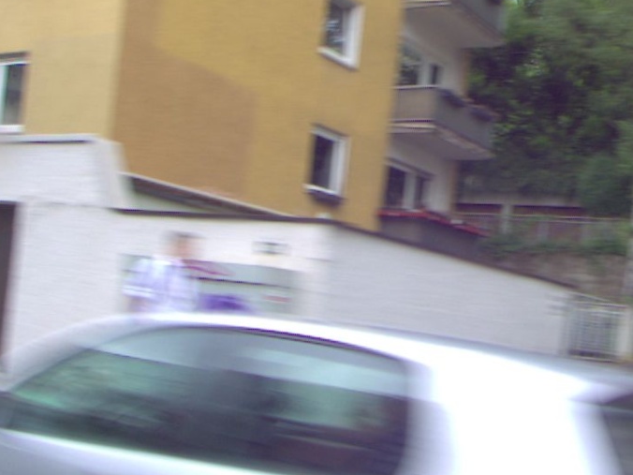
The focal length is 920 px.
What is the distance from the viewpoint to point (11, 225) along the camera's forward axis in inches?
489

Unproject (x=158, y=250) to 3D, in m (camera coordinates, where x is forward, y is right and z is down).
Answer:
(10.26, -1.66, 0.15)

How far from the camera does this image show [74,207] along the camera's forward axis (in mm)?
11180

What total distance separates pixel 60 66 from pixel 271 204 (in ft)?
14.9

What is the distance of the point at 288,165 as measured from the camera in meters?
19.1

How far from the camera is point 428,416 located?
2625 millimetres

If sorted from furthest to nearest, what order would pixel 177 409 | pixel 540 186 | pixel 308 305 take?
pixel 540 186
pixel 308 305
pixel 177 409

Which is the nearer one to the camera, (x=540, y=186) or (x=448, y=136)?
(x=448, y=136)

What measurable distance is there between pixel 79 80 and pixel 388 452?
1376cm

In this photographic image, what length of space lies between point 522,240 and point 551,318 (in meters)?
13.8

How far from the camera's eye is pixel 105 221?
1082 cm

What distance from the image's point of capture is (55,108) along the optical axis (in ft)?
54.6

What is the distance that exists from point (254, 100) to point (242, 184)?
1558 mm

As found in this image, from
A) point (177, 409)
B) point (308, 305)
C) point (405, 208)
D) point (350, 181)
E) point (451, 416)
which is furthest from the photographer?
point (405, 208)

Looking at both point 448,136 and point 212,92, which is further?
point 448,136

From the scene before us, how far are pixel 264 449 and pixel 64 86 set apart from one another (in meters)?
14.2

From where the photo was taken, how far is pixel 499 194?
110ft

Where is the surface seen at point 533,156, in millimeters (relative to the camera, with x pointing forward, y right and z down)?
(33898, 8054, -2868)

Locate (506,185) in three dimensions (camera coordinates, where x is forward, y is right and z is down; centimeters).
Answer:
(3327, 692, -180)

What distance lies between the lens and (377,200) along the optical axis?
21618 millimetres

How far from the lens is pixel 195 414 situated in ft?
9.98

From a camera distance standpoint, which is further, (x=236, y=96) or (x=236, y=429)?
(x=236, y=96)

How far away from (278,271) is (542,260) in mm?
17761
